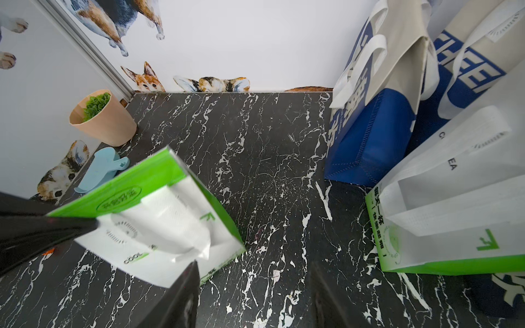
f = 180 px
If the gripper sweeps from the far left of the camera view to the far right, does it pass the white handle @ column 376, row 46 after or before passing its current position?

after

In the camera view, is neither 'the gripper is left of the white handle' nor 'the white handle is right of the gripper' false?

yes

